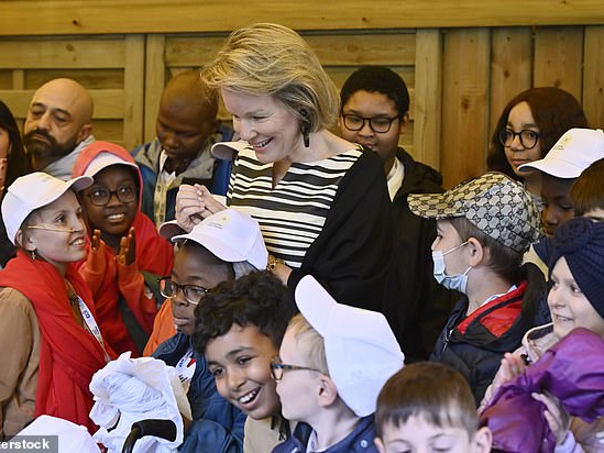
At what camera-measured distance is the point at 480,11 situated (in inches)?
195

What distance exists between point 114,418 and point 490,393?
3.92 feet

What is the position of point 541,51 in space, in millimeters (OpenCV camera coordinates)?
(1023, -748, 4898)

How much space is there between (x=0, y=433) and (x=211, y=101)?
130 centimetres

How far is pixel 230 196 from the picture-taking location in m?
3.67

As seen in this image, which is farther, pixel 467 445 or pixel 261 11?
pixel 261 11

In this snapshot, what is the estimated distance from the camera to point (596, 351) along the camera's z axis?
2.47 metres

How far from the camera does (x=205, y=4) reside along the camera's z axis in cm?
548

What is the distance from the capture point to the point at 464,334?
3.15 metres

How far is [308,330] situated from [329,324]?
105mm

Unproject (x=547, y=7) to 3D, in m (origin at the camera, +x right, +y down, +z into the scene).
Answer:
(1.03, -0.92, 4.83)

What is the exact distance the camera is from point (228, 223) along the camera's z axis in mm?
3382

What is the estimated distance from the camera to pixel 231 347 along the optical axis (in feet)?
10.2

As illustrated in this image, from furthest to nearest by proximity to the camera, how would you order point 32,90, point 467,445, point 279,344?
point 32,90
point 279,344
point 467,445

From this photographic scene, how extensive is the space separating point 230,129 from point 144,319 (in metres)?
1.08

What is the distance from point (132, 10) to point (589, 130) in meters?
2.60

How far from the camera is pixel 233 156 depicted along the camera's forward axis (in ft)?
13.0

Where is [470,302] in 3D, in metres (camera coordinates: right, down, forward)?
(0.49, 0.22, 3.36)

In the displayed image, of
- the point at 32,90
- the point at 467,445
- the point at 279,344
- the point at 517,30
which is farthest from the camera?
the point at 32,90

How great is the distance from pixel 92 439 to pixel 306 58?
1.28m

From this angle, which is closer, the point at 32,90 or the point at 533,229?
the point at 533,229

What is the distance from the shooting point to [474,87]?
5014 mm

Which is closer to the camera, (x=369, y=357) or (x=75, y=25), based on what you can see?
(x=369, y=357)
